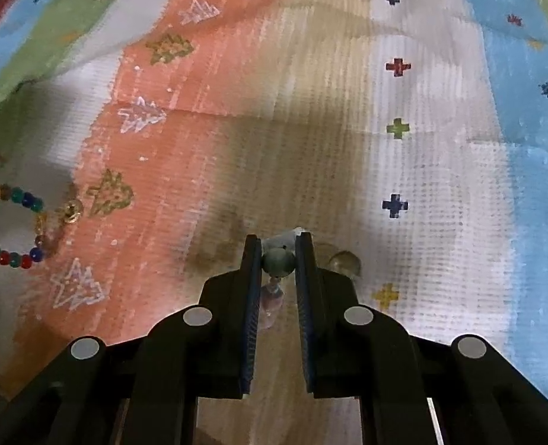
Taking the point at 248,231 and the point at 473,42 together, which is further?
the point at 473,42

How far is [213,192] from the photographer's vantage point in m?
0.233

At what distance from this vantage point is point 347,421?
0.569 feet

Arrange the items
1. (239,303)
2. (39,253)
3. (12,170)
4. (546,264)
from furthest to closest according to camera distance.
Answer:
1. (12,170)
2. (39,253)
3. (546,264)
4. (239,303)

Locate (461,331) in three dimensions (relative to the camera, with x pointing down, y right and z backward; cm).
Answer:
(6.8, 10.7, -18.7)

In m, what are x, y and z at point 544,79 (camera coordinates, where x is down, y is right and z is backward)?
(-0.115, 0.239, -0.237)

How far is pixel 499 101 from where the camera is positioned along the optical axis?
0.770 ft

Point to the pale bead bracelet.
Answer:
(276, 265)

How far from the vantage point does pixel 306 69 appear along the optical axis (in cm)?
26.3

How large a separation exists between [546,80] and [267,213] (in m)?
0.268

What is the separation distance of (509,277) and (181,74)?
28.3 cm

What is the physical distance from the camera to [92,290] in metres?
0.213

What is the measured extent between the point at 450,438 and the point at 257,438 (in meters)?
0.144

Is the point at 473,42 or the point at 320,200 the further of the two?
the point at 473,42

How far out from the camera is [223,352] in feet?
0.253

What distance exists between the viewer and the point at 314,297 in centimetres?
9.1

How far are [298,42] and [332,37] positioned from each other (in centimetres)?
3.0

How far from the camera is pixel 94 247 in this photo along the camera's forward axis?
22.4cm
